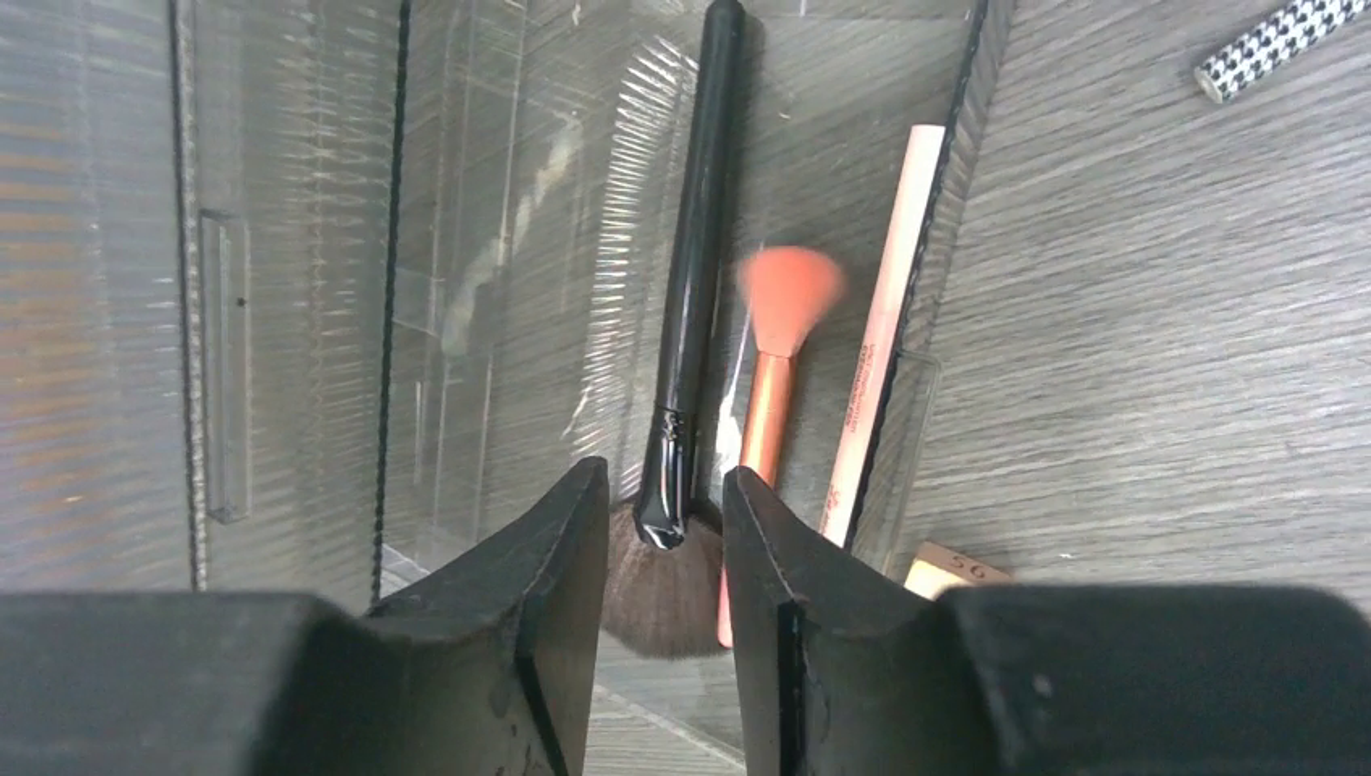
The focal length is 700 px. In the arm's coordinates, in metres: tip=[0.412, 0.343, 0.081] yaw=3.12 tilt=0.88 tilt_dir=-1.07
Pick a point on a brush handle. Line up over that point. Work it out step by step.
Brush handle: at (702, 219)
Where the gripper would land: (763, 437)
Offset right in the image ≈ -0.017 m
Offset up in the image ≈ 0.060 m
Image right, in the arm's axes = (cos(yaw), sin(yaw)) = (cos(3.12), sin(3.12)) = (-1.000, 0.022)
Image up, in the arm's axes = (-sin(yaw), cos(yaw)) = (-0.022, -1.000)
Move = offset right × image right + offset up × image up = -0.017 × (-1.000, 0.022) + 0.060 × (-0.022, -1.000) = (0.016, -0.060) m
New position = tip + move = (0.412, 0.343) + (0.016, -0.060) = (0.428, 0.283) m
Length of the move = √(0.016² + (-0.060)²) = 0.062 m
Lined up already (within 0.02 m)? 0.062 ≥ 0.02, so no
